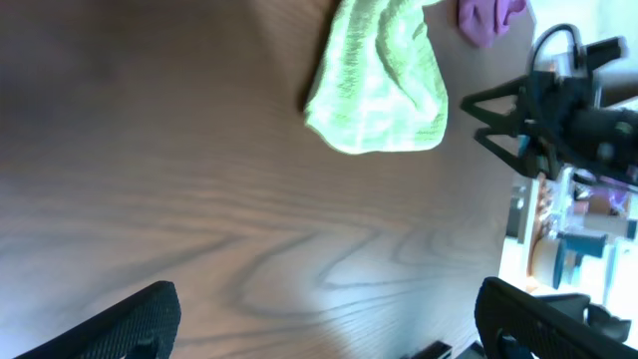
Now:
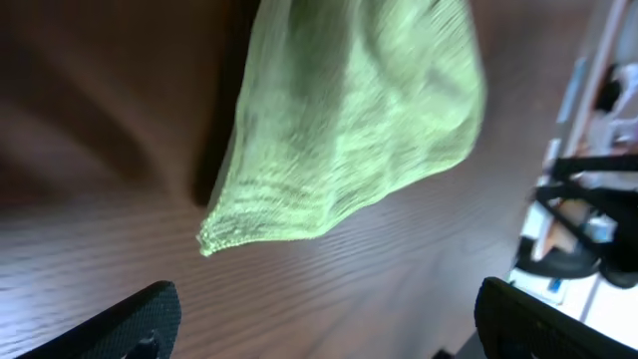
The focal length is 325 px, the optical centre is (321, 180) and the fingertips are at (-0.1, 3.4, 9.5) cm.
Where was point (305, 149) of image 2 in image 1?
[350, 90]
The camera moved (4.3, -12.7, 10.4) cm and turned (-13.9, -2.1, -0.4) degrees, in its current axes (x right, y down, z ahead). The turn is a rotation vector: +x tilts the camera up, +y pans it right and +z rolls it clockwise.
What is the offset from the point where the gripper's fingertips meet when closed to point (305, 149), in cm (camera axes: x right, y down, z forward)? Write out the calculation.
In image 1: (350, 90)
Lens distortion: small
With the camera's turn undone = (350, 90) rotated by (13.9, 2.1, 0.4) degrees = (367, -3)
Disparity in y = -3 - 149 = -152 px
Pixels from centre = -3 - 180 = -183 px
Depth = (focal length * move down - pixels from centre * move ahead) / disparity = (325 * (-12.7) - (-183) * 10.4) / (-152) = (-4127.5 - (-1903.2)) / (-152) = -2224.3 / (-152) = 14.6 cm
Right of the camera = (x - centre x) * depth / focal length = (305 - 321) * 14.6 / 325 = -0.7 cm
Down from the camera = (y - centre y) * depth / focal length = (149 - 180) * 14.6 / 325 = -1.4 cm
Offset = (right, down, depth) - fingertips = (-0.7, -1.4, 14.6) - (-0.1, 3.4, 9.5) = (-0.6, -4.8, 5.1) cm
Would closing now pinch that exact spot? no
